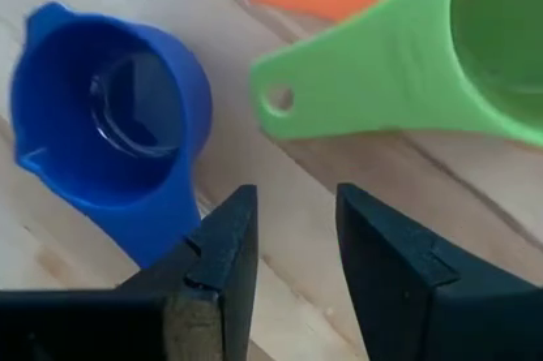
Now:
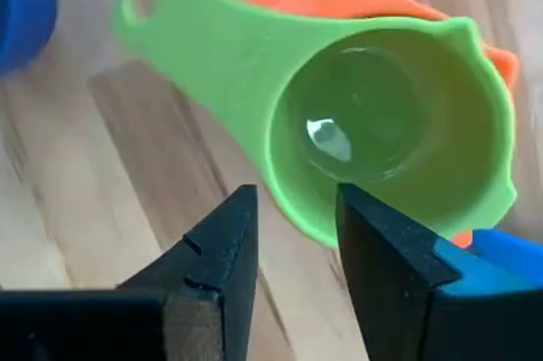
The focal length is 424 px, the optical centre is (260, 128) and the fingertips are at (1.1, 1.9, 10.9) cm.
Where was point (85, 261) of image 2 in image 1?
[341, 305]
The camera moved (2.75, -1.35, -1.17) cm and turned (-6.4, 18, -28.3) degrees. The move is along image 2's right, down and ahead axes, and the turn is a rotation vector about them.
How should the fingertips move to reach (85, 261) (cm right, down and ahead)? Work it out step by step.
Match in image 1: (341, 305)
Lens distortion: small
Corrected for the turn = (341, 305) rotated by (6.4, -18, 28.3) degrees = (131, 240)
Shift in x = 131 − 85 = 46 px
Pixels from centre = 131 − 260 = -129 px
Depth = (focal length × move right − pixels from centre × move ahead) ÷ shift = (424 × 2.75 − (-129) × (-1.17)) ÷ 46 = (1166 − 150.93) ÷ 46 = 1015.07 ÷ 46 = 22.1 cm
Right of the camera = (x − centre x) × depth ÷ focal length = (85 − 260) × 22.1 ÷ 424 = -9.1 cm
Down from the camera = (y − centre y) × depth ÷ focal length = (261 − 128) × 22.1 ÷ 424 = 6.9 cm
Offset = (right, down, depth) − fingertips = (-9.1, 6.9, 22.1) − (1.1, 1.9, 10.9) = (-10.2, 5.0, 11.2) cm
Between the fingers? no
